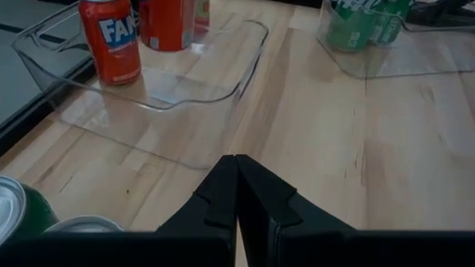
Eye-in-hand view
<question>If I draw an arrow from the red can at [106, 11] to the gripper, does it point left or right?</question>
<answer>Right.</answer>
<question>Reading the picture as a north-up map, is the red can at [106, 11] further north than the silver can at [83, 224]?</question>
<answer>Yes.</answer>
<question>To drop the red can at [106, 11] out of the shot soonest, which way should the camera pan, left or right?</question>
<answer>Right.</answer>
